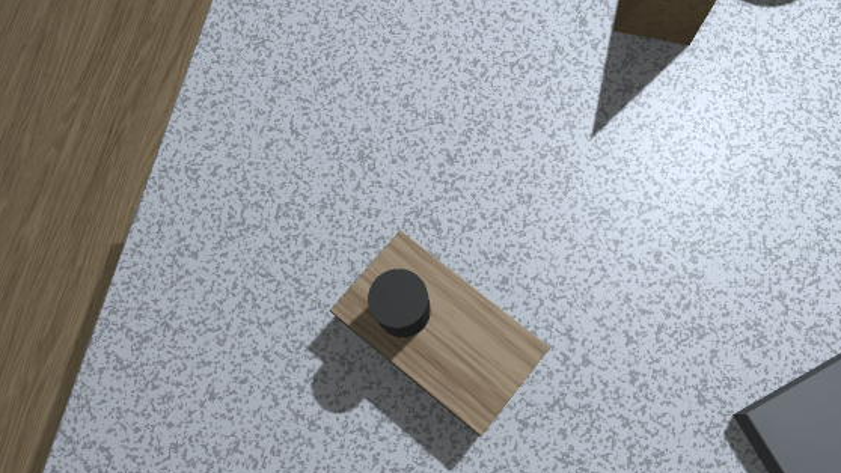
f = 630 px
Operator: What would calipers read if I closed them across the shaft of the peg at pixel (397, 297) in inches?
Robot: 1.1
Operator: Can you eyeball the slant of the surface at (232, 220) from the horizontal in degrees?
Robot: 0
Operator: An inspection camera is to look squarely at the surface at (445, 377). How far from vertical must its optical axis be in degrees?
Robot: 0
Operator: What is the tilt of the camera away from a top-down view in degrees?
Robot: 18
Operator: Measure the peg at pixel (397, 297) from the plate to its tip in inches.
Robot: 1.2
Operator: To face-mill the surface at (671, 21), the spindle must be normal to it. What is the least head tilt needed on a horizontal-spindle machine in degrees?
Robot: 0
